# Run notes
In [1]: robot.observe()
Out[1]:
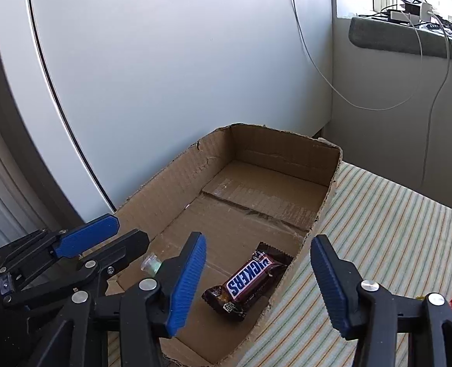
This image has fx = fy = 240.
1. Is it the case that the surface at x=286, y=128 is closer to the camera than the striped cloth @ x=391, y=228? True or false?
false
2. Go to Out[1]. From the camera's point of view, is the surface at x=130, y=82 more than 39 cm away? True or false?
false
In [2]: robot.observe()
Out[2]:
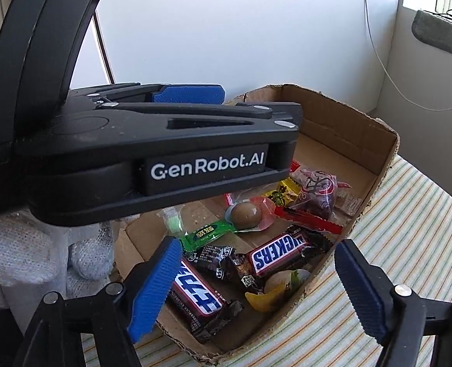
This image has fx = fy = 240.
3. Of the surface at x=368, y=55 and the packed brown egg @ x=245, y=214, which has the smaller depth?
the packed brown egg @ x=245, y=214
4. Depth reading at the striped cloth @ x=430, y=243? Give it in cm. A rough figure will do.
17 cm
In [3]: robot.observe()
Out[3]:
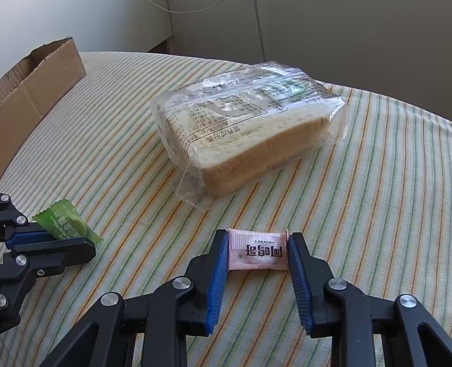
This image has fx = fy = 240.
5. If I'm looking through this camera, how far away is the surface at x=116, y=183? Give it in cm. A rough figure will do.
16 cm
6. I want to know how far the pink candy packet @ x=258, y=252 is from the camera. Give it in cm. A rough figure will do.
12 cm
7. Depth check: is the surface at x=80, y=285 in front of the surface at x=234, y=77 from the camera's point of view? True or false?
true
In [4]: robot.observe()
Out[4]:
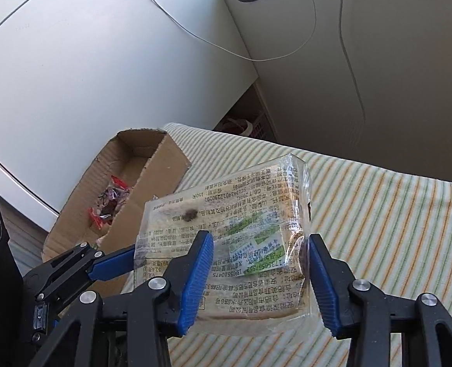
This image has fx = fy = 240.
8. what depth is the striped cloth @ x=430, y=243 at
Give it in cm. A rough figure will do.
14 cm
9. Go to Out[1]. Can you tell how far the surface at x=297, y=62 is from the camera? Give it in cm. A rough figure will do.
43 cm
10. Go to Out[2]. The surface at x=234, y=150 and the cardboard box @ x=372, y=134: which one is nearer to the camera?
the surface at x=234, y=150
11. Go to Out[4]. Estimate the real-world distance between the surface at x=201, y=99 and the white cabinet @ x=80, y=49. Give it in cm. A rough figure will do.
32 cm
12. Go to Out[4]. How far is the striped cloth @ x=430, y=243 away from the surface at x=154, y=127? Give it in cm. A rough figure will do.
50 cm
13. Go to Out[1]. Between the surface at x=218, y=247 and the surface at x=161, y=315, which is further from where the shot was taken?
the surface at x=218, y=247
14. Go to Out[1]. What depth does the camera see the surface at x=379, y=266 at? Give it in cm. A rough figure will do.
19 cm
